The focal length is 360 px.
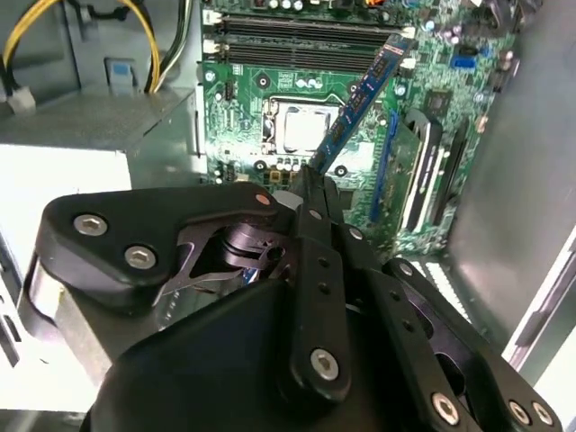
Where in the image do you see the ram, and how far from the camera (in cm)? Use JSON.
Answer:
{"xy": [360, 98], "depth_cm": 17.2}

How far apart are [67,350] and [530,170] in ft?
0.951

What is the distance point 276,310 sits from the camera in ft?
0.268

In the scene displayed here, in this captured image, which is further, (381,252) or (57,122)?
(381,252)

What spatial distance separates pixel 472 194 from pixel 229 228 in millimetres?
289

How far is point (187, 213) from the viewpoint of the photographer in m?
0.093

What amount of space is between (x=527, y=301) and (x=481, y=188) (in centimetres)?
10.7

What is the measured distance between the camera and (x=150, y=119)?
22.5cm

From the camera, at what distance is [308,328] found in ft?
0.232

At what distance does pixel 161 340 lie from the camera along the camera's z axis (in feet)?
0.206

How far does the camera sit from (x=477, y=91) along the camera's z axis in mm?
293

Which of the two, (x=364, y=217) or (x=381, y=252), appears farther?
(x=364, y=217)

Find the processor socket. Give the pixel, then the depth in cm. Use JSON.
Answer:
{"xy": [301, 125], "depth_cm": 30.6}

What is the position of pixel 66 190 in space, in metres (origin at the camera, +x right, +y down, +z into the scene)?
(-0.116, -0.012, 0.185)

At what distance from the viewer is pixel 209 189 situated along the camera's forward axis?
4.25 inches

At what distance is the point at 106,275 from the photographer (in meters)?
0.068

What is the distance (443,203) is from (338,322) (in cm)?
29.8

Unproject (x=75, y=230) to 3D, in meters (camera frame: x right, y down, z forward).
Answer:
(-0.043, 0.004, 0.071)

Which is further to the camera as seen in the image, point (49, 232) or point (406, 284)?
point (406, 284)
